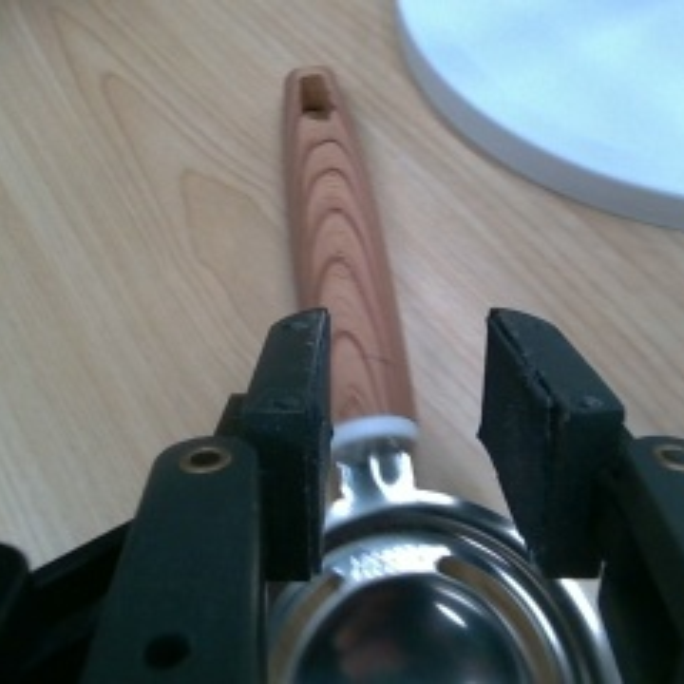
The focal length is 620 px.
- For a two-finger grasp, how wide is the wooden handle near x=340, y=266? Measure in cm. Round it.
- Just about 2 centimeters.
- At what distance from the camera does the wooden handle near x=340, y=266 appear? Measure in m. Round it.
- Somewhere near 0.15 meters.
